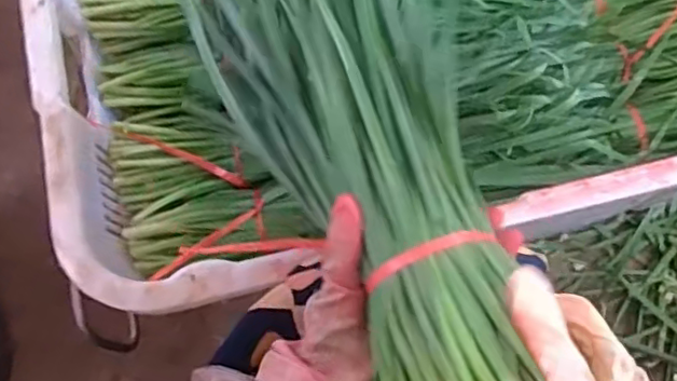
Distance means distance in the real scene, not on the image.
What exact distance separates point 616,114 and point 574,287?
294 mm

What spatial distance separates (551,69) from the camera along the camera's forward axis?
60.7 centimetres

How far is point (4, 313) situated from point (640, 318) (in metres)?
0.80

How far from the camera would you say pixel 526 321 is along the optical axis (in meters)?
0.29

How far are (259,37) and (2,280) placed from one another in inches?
23.03

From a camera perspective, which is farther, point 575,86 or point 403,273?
point 575,86

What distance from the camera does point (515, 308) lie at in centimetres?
29.8

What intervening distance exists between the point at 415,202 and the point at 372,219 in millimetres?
26

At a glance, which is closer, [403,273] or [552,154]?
[403,273]

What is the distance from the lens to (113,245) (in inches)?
23.10

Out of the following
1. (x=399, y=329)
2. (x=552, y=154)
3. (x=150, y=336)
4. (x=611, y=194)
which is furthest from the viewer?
(x=150, y=336)

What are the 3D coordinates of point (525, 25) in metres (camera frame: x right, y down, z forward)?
(0.177, -0.154, 0.615)

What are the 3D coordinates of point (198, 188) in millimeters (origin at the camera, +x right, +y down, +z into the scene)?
(-125, -1, 623)

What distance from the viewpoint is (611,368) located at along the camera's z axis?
0.28 m

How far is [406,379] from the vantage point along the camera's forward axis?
0.32 m

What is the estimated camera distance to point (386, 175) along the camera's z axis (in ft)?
1.17

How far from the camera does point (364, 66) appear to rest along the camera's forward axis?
1.245ft

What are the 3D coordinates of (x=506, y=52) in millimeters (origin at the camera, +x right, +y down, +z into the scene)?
(158, -128, 613)

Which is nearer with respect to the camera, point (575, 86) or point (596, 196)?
point (596, 196)

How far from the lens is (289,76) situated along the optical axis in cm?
41.7

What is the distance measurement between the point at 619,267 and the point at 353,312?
59.3cm

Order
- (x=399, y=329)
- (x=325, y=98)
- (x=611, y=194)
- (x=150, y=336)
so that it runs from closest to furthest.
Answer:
(x=399, y=329) → (x=325, y=98) → (x=611, y=194) → (x=150, y=336)

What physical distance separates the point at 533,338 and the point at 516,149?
0.33m
